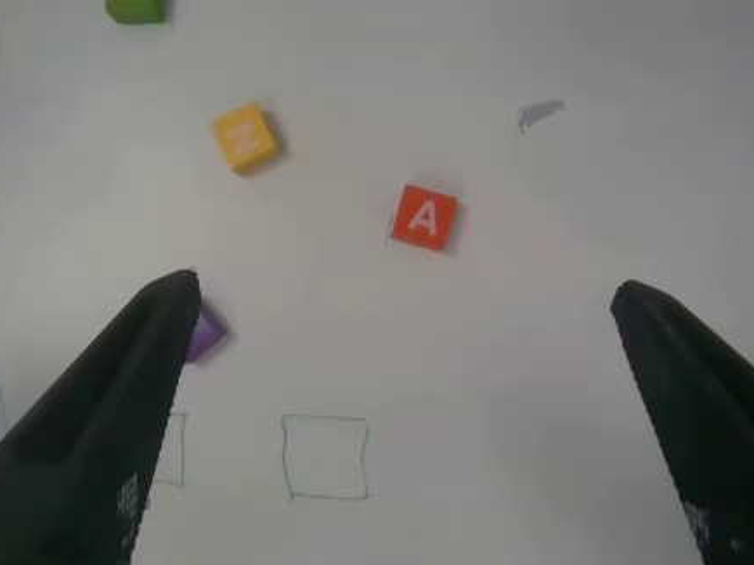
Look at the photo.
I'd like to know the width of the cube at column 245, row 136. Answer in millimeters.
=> Something like 29 millimeters.
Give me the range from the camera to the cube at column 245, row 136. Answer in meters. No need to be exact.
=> Somewhere near 0.32 meters.
